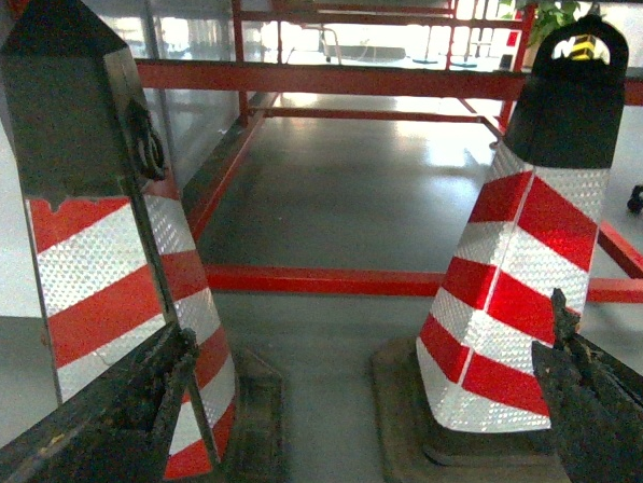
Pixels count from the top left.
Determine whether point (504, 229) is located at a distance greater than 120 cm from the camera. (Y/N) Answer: N
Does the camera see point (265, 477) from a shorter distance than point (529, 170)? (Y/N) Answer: N
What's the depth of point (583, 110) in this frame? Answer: 46.2 cm
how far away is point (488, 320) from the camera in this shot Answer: 56.7 cm
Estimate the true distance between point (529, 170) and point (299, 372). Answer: 56.3 cm
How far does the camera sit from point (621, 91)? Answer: 45.9 cm
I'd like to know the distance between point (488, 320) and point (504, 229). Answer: 12.7 cm
